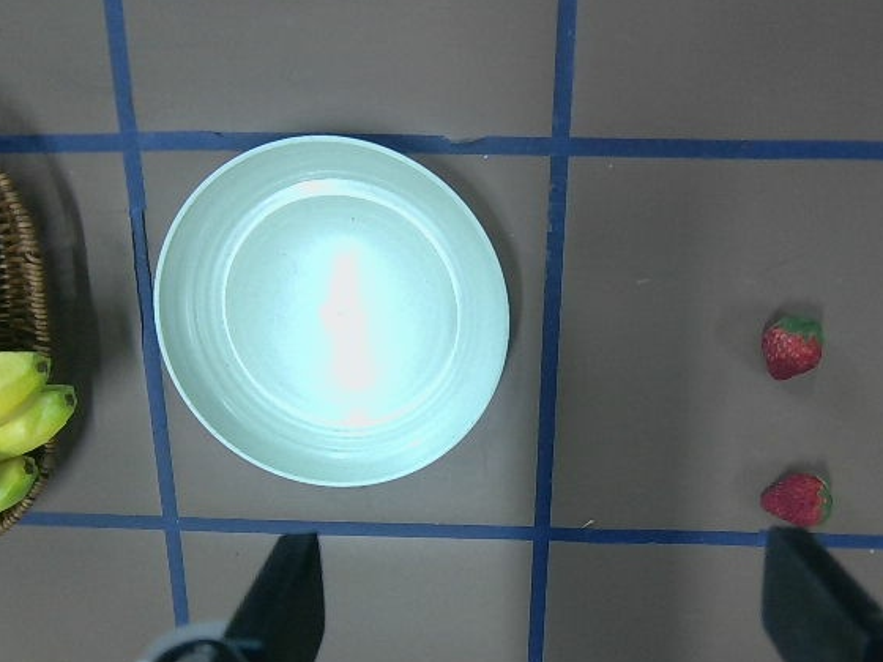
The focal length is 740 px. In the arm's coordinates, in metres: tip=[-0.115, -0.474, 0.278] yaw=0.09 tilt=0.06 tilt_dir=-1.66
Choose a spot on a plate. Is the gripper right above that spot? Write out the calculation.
Plate: at (331, 309)
Where the gripper would land: (524, 307)
Offset right in the picture ~ -0.111 m
Offset up in the picture ~ 0.001 m
Picture right, in the arm's axes = (cos(yaw), sin(yaw)) = (cos(0.09), sin(0.09)) = (0.996, 0.090)
Picture up, in the arm's axes = (-sin(yaw), cos(yaw)) = (-0.090, 0.996)
Move = offset right * picture right + offset up * picture up = -0.111 * (0.996, 0.090) + 0.001 * (-0.090, 0.996) = (-0.111, -0.009) m
Goal = tip + move = (-0.115, -0.474) + (-0.111, -0.009) = (-0.226, -0.483) m
Distance to move = sqrt((-0.111)**2 + (-0.009)**2) = 0.111 m
Lined up (within 0.02 m)? 0.111 >= 0.02, so no
